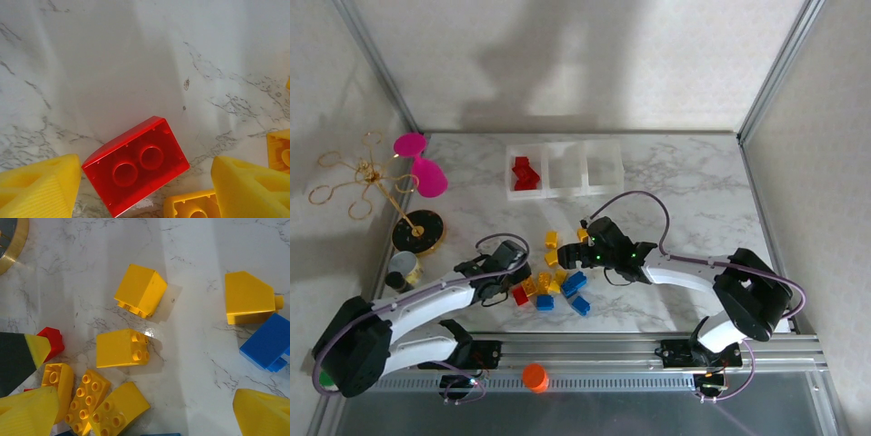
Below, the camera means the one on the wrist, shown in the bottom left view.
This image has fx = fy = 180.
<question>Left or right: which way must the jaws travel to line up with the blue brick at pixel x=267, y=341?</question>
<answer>Looks like right.</answer>
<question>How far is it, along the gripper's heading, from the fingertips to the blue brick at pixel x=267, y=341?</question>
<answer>It's 0.028 meters.</answer>
